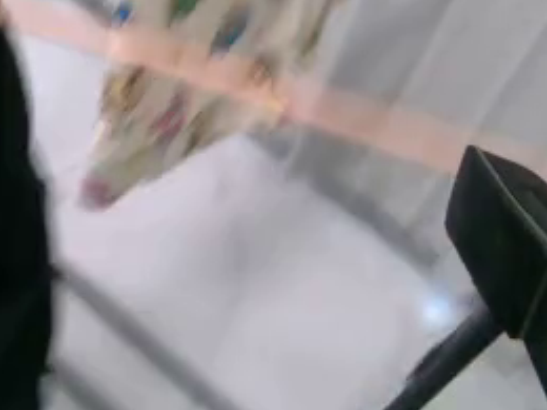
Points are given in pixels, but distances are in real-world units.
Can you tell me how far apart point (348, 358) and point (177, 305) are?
30.3cm

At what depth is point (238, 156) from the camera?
143.0 cm

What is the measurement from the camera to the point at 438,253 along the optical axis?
1402 millimetres

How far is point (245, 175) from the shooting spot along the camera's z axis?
4.590 feet

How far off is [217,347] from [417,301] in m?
0.393

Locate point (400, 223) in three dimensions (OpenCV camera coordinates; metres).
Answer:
(0.241, 0.037, 1.420)

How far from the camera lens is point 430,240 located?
1.414 metres

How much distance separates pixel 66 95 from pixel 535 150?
930 mm

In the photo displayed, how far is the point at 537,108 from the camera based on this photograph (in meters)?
1.301

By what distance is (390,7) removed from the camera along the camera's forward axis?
4.461 feet

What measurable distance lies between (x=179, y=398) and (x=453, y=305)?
55.1 centimetres

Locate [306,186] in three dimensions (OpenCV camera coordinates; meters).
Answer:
(0.057, -0.039, 1.422)

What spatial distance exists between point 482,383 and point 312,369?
0.977 feet

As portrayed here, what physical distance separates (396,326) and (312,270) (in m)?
0.176

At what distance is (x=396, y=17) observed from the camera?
1362 mm

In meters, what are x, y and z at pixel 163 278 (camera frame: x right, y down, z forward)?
(-0.201, 0.131, 1.205)

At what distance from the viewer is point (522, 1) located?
1.221m

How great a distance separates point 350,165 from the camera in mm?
1489
